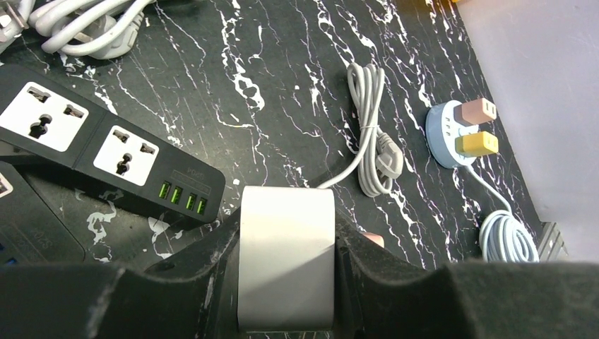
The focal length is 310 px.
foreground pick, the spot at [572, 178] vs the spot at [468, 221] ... The spot at [468, 221]
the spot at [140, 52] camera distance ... 26.7 cm
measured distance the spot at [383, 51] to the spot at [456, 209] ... 28.4 cm
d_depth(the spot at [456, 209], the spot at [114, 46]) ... 26.7 cm
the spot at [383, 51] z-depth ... 45.8 cm
